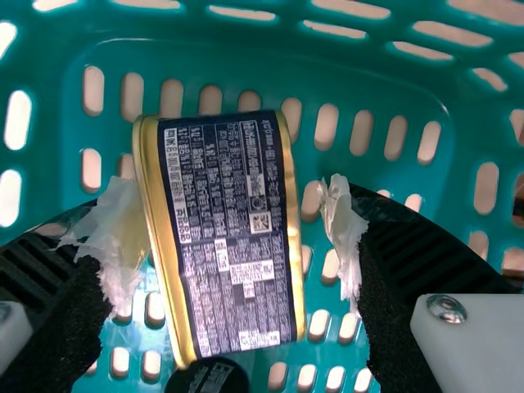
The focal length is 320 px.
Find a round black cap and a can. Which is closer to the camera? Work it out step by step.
Round black cap: pixel (209, 377), depth ≈ 14.9 cm
Can: pixel (232, 263), depth ≈ 10.7 cm
Compare the depths: 10.7 < 14.9
Closer: can
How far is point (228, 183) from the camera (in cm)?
10.1
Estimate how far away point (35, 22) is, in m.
0.108
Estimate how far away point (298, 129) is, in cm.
15.1
